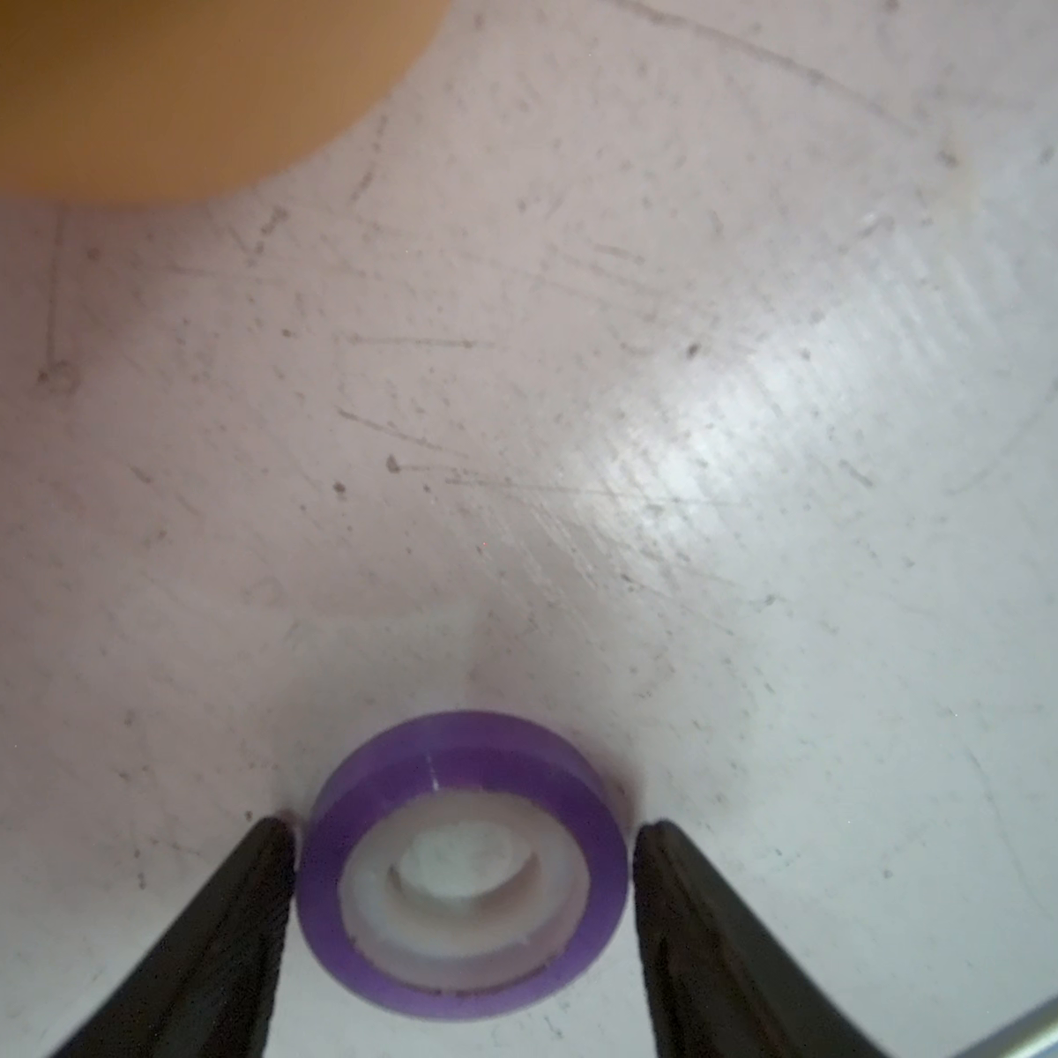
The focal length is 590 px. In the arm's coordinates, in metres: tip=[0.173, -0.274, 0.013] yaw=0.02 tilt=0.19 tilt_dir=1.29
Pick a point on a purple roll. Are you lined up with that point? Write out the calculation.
Purple roll: pixel (466, 850)
Spot straight below the gripper: (457, 839)
Gap right in the image: about 0.001 m
Gap up in the image: about -0.002 m
Image right, in the arm's axes = (cos(yaw), sin(yaw)) = (cos(0.02), sin(0.02)) = (1.000, 0.020)
Image up, in the arm's axes = (-sin(yaw), cos(yaw)) = (-0.020, 1.000)
Move = gap right * image right + gap up * image up = 0.001 * (1.000, 0.020) + (-0.002) * (-0.020, 1.000) = (0.001, -0.002) m
Goal = tip + move = (0.173, -0.274) + (0.001, -0.002) = (0.174, -0.276) m
Distance to move = sqrt(0.001^2 + (-0.002)^2) = 0.002 m
Lined up (within 0.02 m)? 0.002 < 0.02, so yes
